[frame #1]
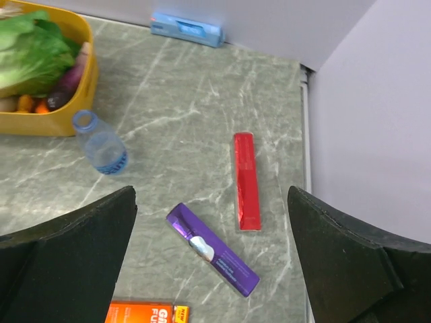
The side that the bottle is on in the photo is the left.
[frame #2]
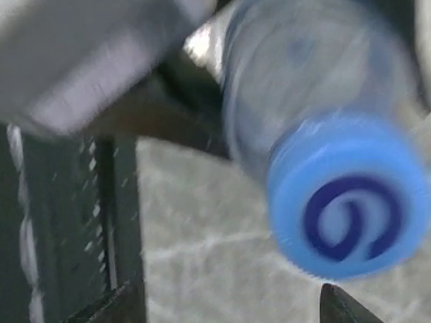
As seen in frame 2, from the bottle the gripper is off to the left.
